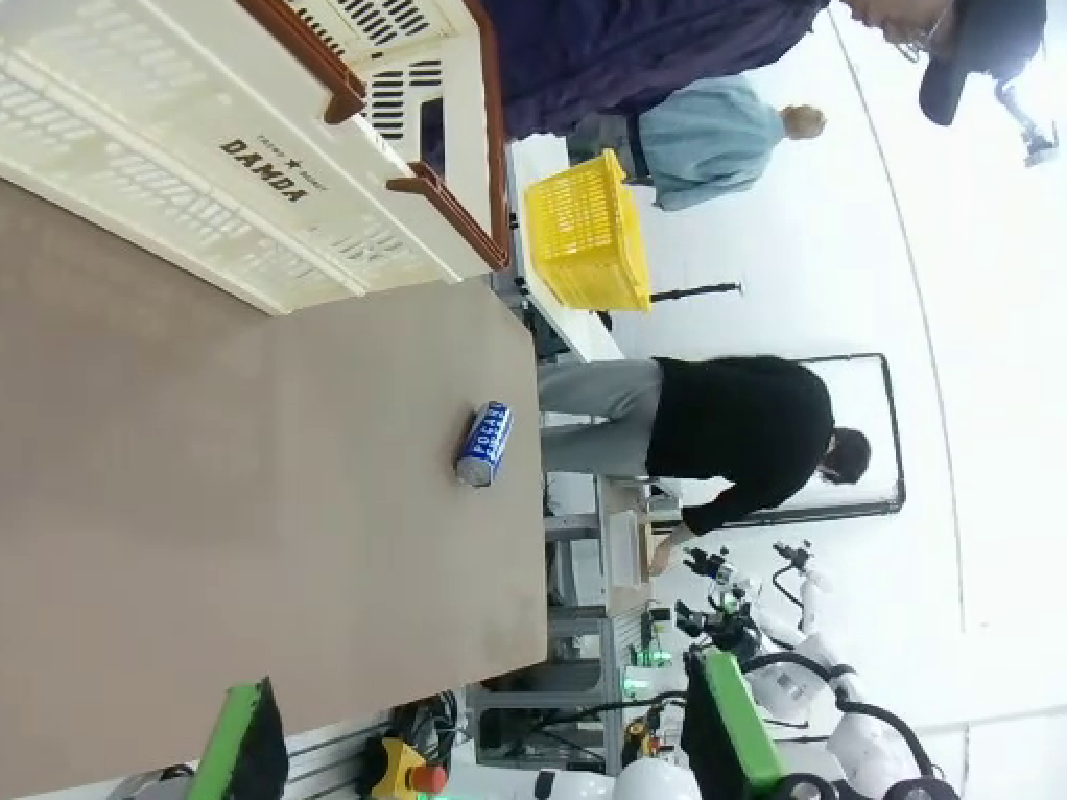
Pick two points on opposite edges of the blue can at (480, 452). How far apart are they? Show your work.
Real size ~ 12.3 cm
Edge pixels: (470, 485), (498, 402)
Size in pixels = sqrt((498 - 470)**2 + (485 - 402)**2) = 88 px
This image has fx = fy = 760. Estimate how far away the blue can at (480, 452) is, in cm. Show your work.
Distance = focal length * real size / size in pixels = 760 * 12.3 / 88 = 106.2 cm
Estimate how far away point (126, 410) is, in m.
0.457
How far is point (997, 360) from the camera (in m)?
3.880
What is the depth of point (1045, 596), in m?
3.568
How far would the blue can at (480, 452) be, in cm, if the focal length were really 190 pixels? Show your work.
Distance = focal length * real size / size in pixels = 190 * 12.3 / 88 = 26.6 cm
